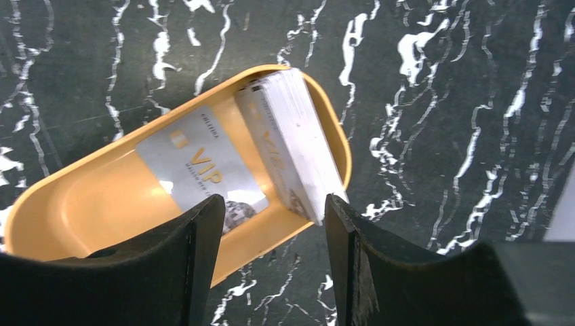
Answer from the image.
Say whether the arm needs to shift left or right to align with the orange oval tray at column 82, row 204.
left
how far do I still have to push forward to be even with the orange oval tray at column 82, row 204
0.9 in
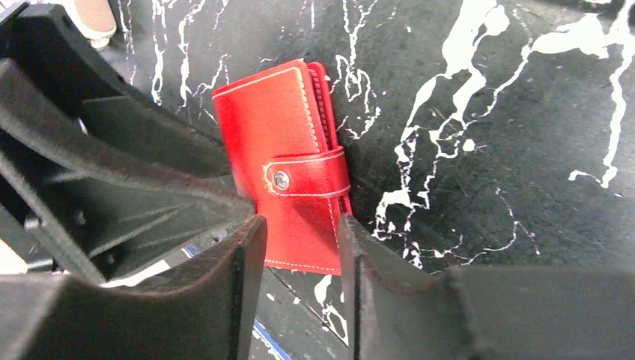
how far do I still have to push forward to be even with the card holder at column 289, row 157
1.1 in
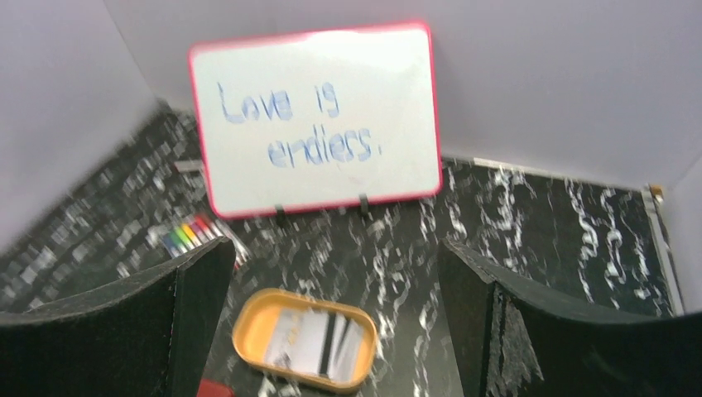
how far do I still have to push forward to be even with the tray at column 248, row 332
4.0 in
